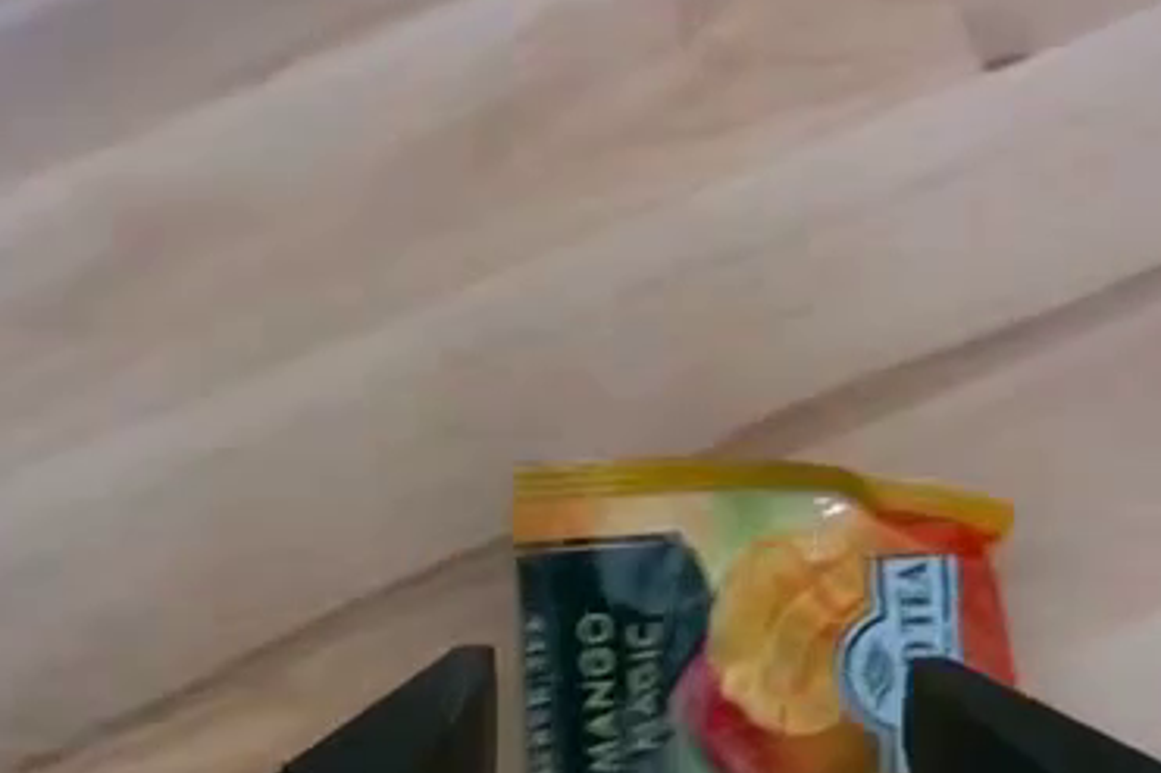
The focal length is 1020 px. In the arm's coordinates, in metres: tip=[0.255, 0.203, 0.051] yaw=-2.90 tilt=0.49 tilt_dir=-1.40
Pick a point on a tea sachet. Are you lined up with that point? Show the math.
Tea sachet: pixel (755, 690)
Where the gripper would land: (684, 689)
Offset right in the picture ≈ 0.010 m
Offset up in the picture ≈ 0.001 m
Picture right, in the arm's axes = (cos(yaw), sin(yaw)) = (cos(-2.90), sin(-2.90)) = (-0.971, -0.239)
Picture up, in the arm's axes = (-sin(yaw), cos(yaw)) = (0.239, -0.971)
Move = offset right · picture right + offset up · picture up = 0.010 · (-0.971, -0.239) + 0.001 · (0.239, -0.971) = (-0.009, -0.003) m
New position = tip + move = (0.255, 0.203) + (-0.009, -0.003) = (0.246, 0.200) m
Distance to move = √((-0.009)² + (-0.003)²) = 0.009 m
Lined up (within 0.02 m)? 0.009 < 0.02, so yes
